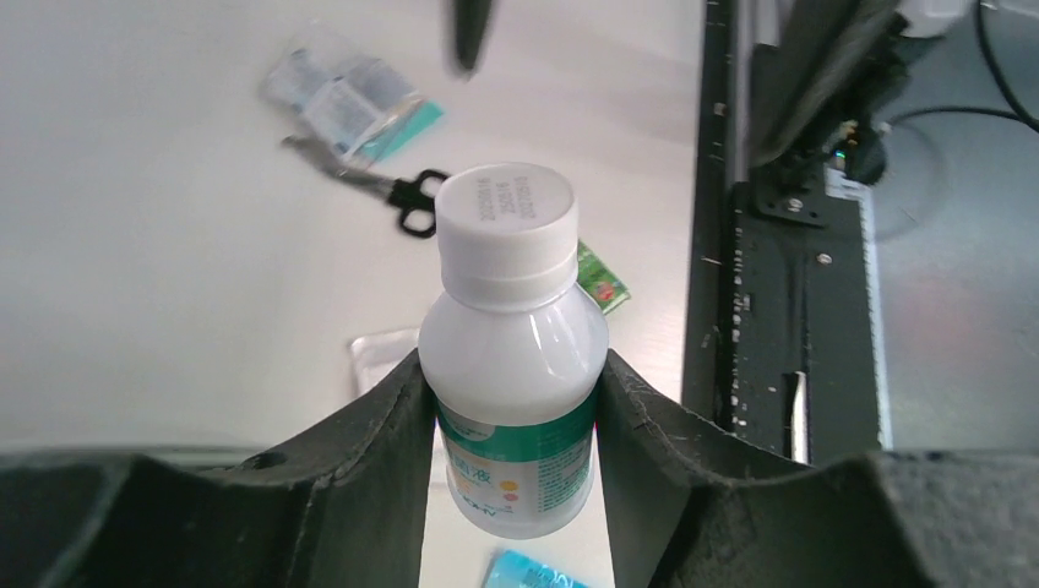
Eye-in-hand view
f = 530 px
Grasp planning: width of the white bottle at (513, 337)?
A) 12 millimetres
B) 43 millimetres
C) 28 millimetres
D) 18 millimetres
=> B) 43 millimetres
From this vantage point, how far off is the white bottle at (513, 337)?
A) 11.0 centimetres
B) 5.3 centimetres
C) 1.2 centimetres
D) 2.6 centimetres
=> A) 11.0 centimetres
